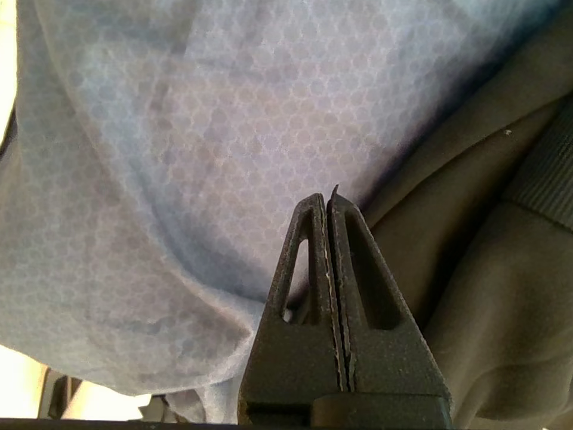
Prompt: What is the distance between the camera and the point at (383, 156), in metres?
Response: 0.197

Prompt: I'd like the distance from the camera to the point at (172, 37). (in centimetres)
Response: 15.5

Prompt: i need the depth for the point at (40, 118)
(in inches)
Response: 7.2

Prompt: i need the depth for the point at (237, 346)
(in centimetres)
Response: 19.3

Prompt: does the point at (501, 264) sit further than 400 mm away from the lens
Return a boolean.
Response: false

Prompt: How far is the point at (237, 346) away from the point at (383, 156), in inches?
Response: 4.7

